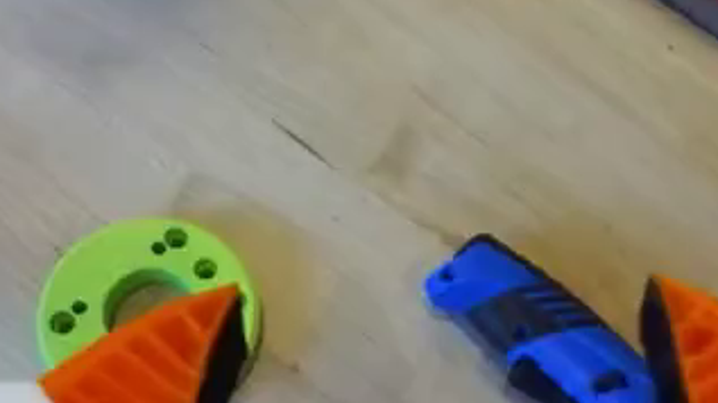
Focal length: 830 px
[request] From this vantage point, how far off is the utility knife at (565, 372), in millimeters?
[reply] about 345 mm
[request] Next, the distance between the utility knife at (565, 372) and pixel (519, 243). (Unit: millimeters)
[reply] about 86 mm
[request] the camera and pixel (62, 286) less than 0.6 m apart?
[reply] yep
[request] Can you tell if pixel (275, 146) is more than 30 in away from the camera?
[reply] nope
